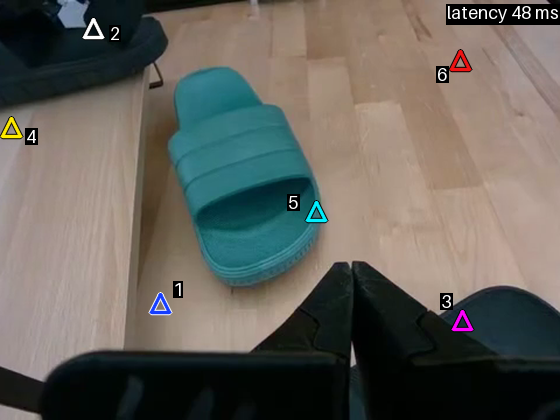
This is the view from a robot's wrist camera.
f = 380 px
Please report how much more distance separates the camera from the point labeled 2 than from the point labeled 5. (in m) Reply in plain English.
The point labeled 2 is 0.08 m farther back.
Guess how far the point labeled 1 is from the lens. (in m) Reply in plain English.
Roughly 0.29 m from the viewpoint.
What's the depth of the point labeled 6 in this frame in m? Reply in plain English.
Around 0.42 m.
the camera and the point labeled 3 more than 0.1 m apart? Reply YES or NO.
YES
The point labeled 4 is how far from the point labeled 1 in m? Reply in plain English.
They're about 0.25 m apart.
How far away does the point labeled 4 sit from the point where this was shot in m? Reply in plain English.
0.39 m.
